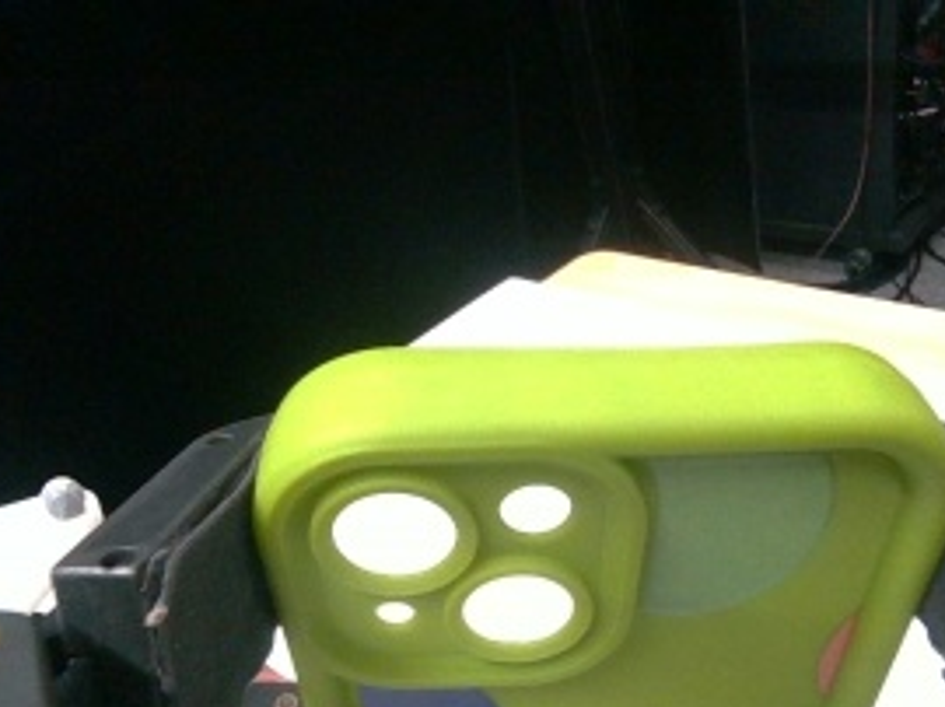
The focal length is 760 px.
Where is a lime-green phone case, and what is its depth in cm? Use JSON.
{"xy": [603, 544], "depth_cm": 8.0}
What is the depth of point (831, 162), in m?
1.47
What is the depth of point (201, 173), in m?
1.01
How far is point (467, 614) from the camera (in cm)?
8.4
